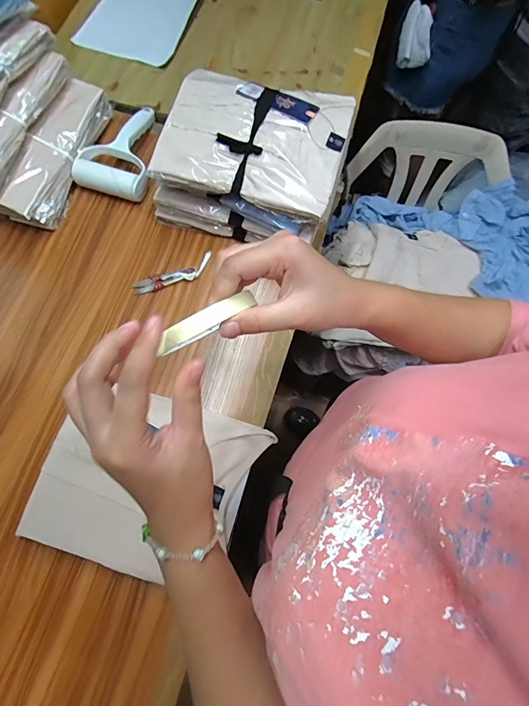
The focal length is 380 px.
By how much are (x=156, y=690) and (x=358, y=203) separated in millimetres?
1015

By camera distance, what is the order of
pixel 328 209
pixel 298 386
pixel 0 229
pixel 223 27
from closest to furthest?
pixel 328 209 < pixel 0 229 < pixel 223 27 < pixel 298 386

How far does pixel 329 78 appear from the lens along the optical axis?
71.8cm

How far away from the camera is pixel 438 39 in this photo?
3.041ft

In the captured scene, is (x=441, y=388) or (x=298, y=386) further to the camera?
(x=298, y=386)

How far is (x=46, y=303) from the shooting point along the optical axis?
59.8 cm

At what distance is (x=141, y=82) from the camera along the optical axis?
28.58 inches

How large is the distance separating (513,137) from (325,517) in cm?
160.0

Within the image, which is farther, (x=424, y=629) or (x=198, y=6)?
(x=198, y=6)

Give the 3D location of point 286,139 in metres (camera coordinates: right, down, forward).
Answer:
(0.030, -0.296, 0.522)

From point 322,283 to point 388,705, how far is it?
0.729 ft

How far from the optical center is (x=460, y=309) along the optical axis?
13.15 inches

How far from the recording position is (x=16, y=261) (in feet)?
1.99

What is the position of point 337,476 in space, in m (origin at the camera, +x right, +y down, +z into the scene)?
(0.055, 0.092, 0.280)

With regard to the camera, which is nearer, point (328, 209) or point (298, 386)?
point (328, 209)

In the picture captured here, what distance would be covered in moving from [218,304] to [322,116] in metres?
0.44

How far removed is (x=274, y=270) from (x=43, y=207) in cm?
51.0

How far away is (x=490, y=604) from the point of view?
15.3 centimetres

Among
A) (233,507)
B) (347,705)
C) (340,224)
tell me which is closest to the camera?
(347,705)

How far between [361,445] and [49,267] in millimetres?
576

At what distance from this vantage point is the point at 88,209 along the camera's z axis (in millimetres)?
625

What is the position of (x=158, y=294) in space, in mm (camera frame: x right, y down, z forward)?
(-166, -91, 587)

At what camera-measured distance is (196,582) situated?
0.24 meters
